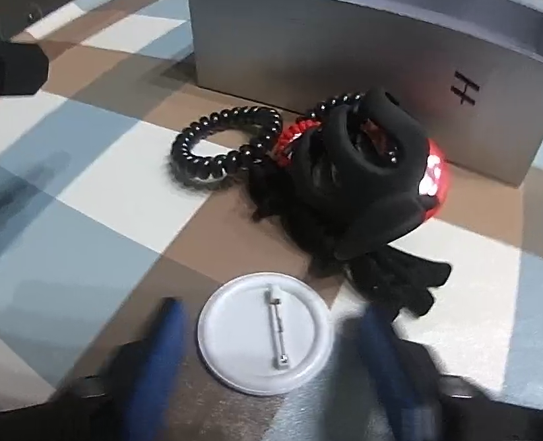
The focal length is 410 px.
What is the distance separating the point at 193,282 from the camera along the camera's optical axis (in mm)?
138

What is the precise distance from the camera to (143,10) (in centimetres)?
31.6

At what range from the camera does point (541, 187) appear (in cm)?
16.7

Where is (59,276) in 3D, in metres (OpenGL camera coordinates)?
(-0.080, -0.022, -0.138)

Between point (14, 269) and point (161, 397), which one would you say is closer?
point (161, 397)

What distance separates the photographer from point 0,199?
16.5cm

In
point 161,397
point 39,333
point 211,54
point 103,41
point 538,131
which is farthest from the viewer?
point 103,41

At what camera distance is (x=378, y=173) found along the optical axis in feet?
0.379

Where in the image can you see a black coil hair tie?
(223, 146)

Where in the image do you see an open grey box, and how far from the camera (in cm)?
(371, 32), 15.3 cm

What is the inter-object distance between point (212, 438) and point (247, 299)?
4.7 cm

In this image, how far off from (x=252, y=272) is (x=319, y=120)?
0.225 ft

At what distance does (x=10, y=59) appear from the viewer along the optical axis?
10.2cm

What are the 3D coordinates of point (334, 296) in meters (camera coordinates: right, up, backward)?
(0.021, -0.026, -0.134)

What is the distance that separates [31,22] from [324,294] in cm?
65.2

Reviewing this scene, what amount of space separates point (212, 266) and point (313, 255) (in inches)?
1.42

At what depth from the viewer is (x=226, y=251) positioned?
0.147m

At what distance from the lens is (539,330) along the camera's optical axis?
12.0 centimetres

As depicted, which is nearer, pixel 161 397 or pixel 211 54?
pixel 161 397

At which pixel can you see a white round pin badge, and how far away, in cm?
[265,341], 12.2 cm
